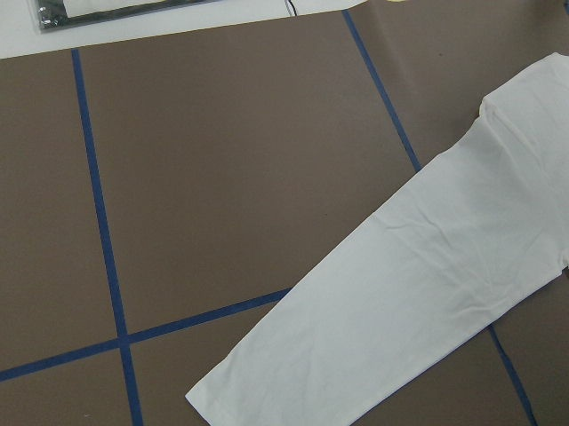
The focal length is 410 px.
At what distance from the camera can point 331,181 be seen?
0.533 m

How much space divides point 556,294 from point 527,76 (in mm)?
341

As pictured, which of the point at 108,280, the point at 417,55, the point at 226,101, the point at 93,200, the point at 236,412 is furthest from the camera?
the point at 417,55

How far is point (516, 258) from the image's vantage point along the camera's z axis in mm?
521

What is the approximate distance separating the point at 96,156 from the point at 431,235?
42.7 cm

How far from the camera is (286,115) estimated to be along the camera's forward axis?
1.842 ft

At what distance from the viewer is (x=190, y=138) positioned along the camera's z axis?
53.2cm

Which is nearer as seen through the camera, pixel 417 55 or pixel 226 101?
pixel 226 101

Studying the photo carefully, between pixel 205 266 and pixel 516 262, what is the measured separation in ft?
1.263

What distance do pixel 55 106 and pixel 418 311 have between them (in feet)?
1.688

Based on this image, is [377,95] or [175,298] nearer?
[175,298]

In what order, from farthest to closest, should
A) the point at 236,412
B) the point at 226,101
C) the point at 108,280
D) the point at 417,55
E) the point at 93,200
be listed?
the point at 417,55
the point at 226,101
the point at 93,200
the point at 108,280
the point at 236,412

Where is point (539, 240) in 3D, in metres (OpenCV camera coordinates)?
(0.329, 0.033, 0.534)

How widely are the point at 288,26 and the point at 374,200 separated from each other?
0.301 meters

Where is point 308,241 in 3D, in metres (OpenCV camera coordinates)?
(0.029, 0.032, 0.499)

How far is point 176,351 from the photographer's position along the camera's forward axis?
1.430 feet

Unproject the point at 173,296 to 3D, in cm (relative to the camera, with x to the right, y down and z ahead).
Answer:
(-12.3, 9.0, 45.7)

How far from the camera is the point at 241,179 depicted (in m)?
0.519

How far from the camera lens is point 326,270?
1.599 ft

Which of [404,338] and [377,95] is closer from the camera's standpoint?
[404,338]

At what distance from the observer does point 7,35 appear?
67.9cm

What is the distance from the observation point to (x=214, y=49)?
589 mm

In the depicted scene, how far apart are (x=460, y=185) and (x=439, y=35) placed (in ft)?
0.869
